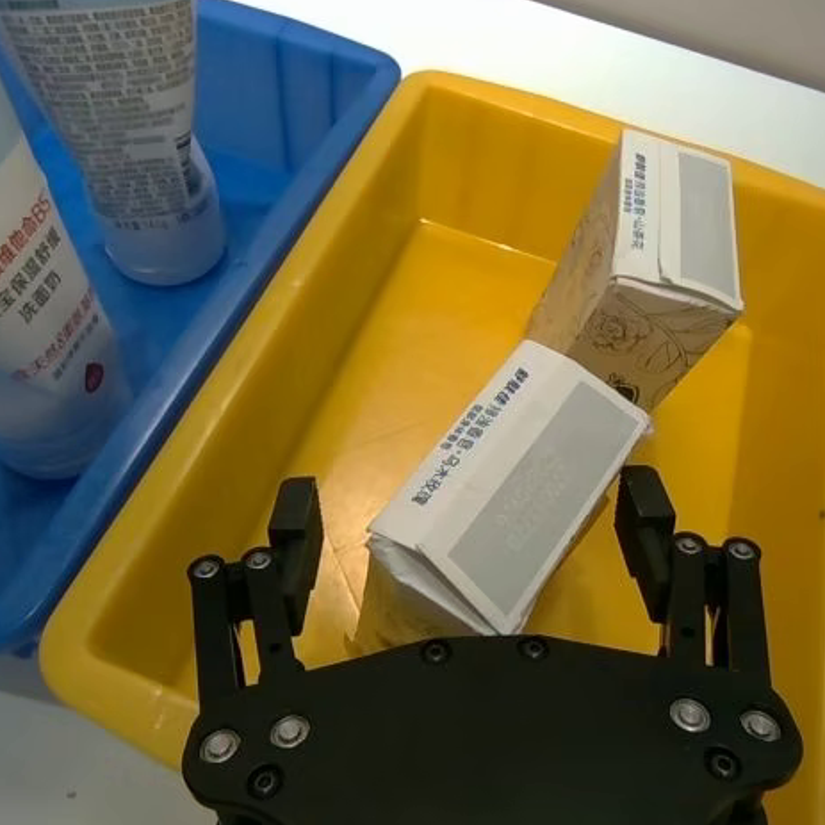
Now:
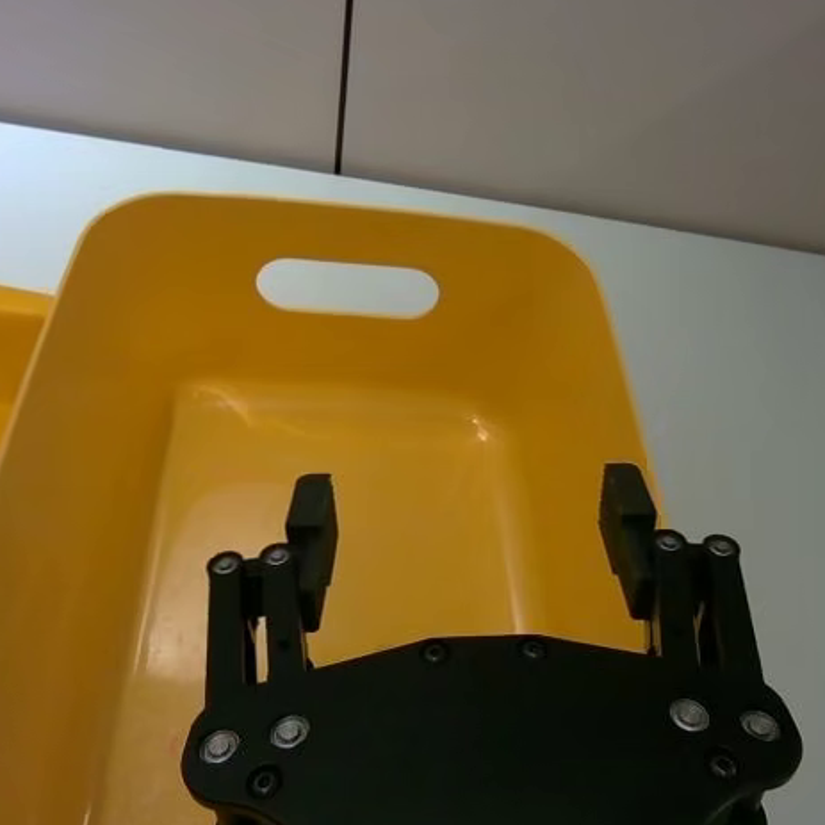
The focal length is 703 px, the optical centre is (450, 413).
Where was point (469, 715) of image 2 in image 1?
on the gripper
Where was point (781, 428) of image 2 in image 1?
out of view
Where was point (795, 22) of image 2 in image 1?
out of view
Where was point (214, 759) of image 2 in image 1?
on the gripper
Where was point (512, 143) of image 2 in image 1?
out of view
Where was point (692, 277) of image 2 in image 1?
out of view
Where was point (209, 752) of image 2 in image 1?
on the gripper
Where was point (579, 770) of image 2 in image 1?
on the gripper
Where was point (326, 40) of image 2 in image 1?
out of view
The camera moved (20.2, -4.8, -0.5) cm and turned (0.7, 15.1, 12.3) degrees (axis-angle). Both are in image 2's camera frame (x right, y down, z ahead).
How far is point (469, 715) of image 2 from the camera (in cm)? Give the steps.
In image 1: it moves with the camera, so can't triangulate
Estimated depth ≈ 10.7 cm
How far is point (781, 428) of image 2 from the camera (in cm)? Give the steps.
In image 1: out of view, so can't triangulate
Estimated depth ≈ 40.5 cm
